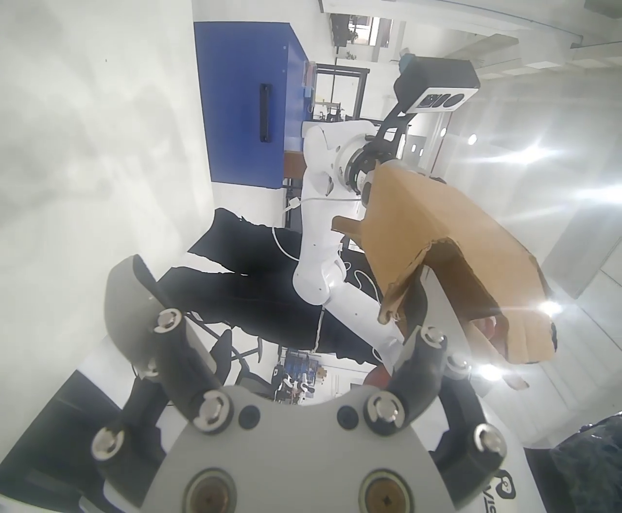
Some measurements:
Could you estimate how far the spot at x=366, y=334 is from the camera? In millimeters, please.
approximately 528 mm
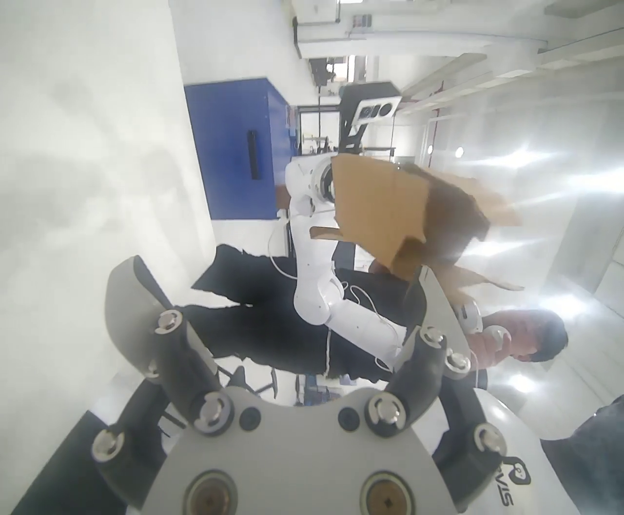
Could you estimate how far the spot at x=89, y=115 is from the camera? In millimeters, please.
approximately 292 mm
